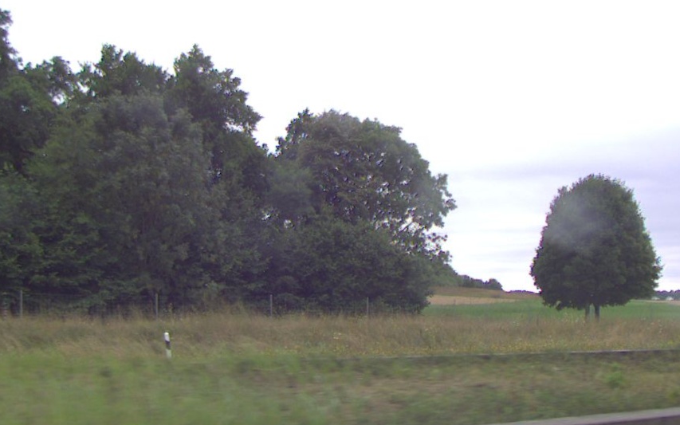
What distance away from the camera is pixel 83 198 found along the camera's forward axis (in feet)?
122

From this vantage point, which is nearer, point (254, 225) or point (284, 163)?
point (254, 225)

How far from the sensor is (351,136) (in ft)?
176

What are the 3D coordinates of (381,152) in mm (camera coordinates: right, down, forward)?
(2629, -3788, 53653)

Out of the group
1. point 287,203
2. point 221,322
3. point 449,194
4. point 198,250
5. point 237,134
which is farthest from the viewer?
point 449,194

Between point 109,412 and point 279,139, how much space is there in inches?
2238

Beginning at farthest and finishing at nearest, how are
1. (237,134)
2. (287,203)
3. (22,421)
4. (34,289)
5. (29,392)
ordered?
(237,134), (287,203), (34,289), (29,392), (22,421)

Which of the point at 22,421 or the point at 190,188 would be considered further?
the point at 190,188

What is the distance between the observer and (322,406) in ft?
12.5

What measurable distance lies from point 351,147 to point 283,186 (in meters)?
6.73

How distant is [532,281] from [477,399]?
51199 millimetres

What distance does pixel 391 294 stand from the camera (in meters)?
47.7

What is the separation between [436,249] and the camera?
54863 mm

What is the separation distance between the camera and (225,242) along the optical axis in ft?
131

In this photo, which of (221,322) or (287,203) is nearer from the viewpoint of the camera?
(221,322)

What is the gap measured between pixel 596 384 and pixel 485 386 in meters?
0.93

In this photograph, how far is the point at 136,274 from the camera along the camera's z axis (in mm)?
36342

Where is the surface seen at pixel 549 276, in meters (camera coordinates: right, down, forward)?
(13.41, 4.02, 52.27)

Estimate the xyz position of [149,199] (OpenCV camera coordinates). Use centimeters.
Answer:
(-921, -61, 3728)

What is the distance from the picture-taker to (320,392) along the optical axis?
405 centimetres

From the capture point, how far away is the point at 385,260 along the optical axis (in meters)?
45.9

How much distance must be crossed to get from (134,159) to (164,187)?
196 cm

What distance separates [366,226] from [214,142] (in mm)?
10500
